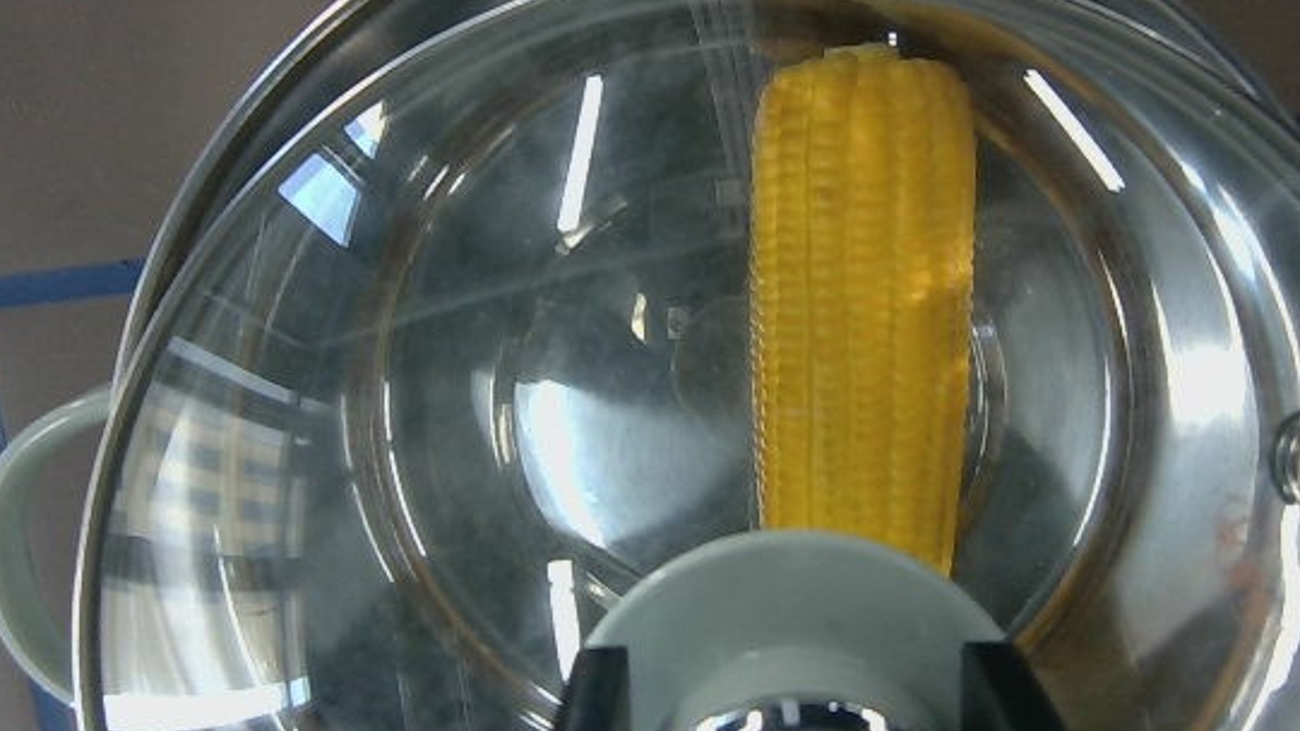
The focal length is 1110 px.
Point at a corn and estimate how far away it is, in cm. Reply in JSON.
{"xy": [866, 135], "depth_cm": 22.9}
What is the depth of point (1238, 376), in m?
0.230
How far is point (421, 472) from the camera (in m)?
0.268
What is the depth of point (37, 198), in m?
0.333
